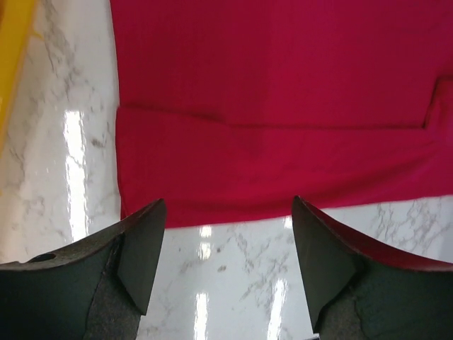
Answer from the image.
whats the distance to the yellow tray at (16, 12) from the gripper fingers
0.162 m.
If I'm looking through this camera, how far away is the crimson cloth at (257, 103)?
0.283 m.
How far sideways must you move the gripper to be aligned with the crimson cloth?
Right 0.029 m.
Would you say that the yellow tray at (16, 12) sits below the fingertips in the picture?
No.
